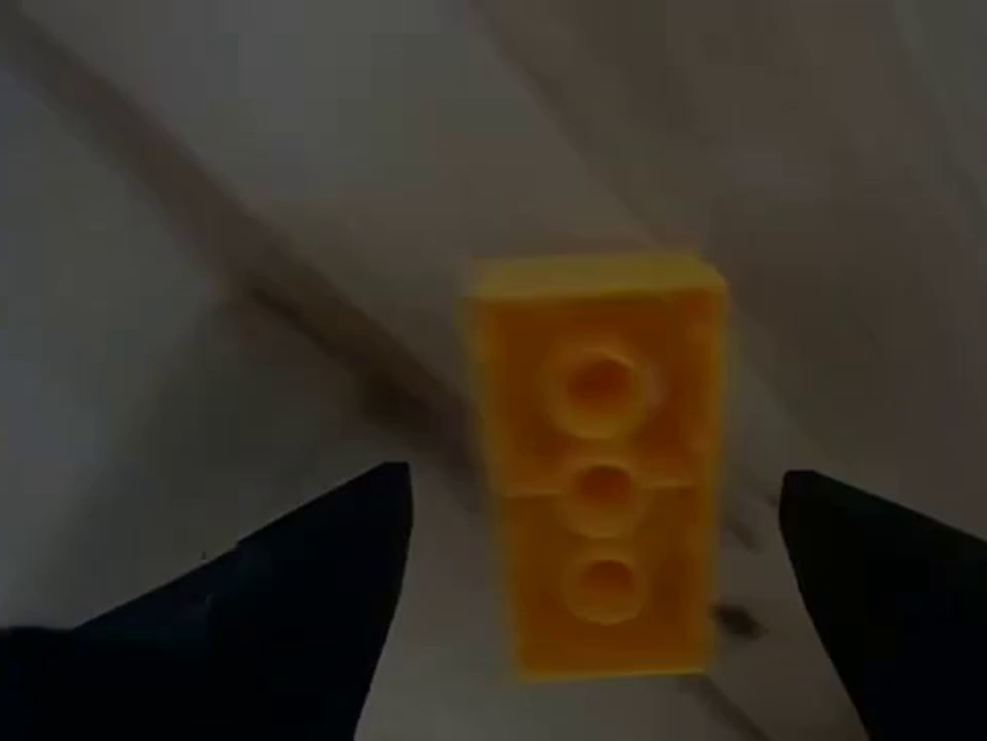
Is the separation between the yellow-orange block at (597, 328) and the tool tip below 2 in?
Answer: yes
